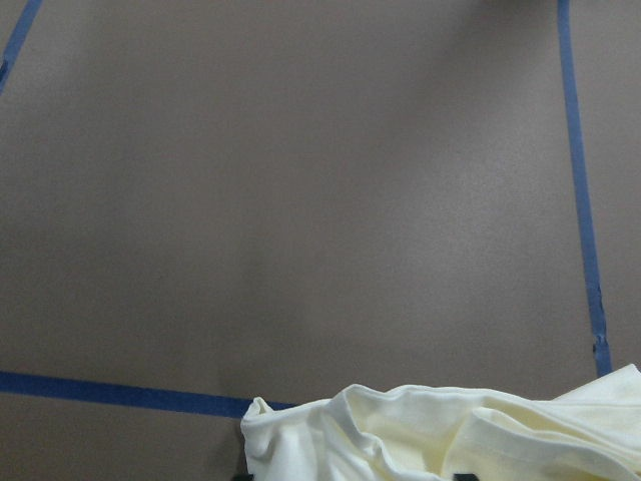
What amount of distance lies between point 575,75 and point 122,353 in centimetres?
37.0

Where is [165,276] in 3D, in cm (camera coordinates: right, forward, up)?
(-9.0, 27.0, -1.9)

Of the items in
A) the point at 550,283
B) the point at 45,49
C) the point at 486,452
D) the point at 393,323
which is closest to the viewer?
the point at 486,452

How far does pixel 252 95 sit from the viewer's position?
321mm

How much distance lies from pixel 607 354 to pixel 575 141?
15.0 cm

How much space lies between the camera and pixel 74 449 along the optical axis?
23.4 centimetres

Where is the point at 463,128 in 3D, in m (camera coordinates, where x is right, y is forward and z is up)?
(0.100, 0.327, 0.080)

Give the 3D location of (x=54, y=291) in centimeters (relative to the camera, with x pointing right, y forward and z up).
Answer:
(-15.0, 26.1, -2.7)

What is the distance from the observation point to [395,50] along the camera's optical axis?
0.347 metres

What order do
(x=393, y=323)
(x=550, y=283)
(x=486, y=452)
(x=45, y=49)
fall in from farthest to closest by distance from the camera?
(x=45, y=49), (x=550, y=283), (x=393, y=323), (x=486, y=452)

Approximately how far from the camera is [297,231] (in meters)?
0.286

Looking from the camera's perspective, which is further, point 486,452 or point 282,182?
point 282,182

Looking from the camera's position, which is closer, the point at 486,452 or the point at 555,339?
the point at 486,452

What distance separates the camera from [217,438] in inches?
9.52

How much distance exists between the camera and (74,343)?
0.252 m

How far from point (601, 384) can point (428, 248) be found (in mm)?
124

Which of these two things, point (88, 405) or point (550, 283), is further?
point (550, 283)

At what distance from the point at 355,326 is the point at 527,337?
10.3 cm

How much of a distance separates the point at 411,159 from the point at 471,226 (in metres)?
0.060

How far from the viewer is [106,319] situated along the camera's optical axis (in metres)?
0.258

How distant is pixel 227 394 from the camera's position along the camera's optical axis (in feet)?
0.818

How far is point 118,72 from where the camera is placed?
318mm

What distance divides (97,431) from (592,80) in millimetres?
407
